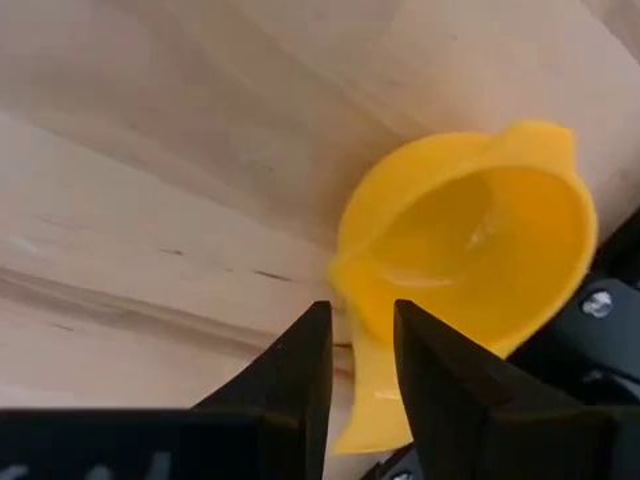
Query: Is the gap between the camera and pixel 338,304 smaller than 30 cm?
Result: Yes.
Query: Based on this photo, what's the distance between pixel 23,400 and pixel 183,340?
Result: ~5.9 cm.
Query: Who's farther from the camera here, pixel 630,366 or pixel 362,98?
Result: Pixel 630,366.
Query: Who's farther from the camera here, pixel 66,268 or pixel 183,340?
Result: Pixel 183,340.
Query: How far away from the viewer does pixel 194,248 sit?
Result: ~12.8 cm.
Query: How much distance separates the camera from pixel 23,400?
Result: ~14.8 cm.
